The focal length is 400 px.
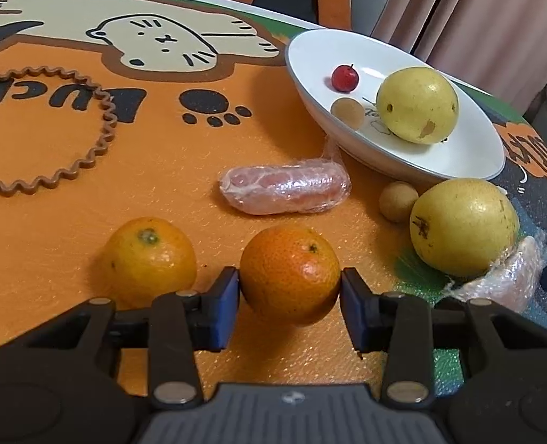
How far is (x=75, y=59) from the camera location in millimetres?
267

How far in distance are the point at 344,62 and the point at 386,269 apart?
218 mm

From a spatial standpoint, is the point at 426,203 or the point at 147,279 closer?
the point at 147,279

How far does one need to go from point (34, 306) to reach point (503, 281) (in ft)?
0.776

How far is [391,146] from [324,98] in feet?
0.220

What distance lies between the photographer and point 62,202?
0.615 feet

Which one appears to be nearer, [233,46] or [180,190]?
[180,190]

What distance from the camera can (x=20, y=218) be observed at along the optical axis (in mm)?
173

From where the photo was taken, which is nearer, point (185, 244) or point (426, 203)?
point (185, 244)

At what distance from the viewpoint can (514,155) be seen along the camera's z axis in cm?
39.4

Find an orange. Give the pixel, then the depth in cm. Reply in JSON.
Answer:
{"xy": [290, 273], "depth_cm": 13.6}

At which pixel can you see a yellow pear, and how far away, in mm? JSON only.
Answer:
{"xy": [417, 105], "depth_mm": 272}

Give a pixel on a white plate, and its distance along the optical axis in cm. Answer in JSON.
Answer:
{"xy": [466, 153], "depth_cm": 31.5}

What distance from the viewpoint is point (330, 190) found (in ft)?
0.749

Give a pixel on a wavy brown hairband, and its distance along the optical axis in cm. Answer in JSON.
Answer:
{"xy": [107, 128], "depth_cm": 22.6}

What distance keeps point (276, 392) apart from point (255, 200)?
0.155 meters

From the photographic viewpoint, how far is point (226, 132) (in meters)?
0.263

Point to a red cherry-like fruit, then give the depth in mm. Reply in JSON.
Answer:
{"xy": [344, 76], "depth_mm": 322}

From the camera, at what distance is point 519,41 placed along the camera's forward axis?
1.441 m

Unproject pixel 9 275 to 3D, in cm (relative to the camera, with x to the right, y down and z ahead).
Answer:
(-12.2, 2.8, 15.4)

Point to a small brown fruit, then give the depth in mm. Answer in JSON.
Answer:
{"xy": [397, 194], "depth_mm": 241}

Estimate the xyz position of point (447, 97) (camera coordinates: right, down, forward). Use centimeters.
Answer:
(13.5, -9.5, 27.5)

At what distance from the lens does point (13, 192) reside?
178mm
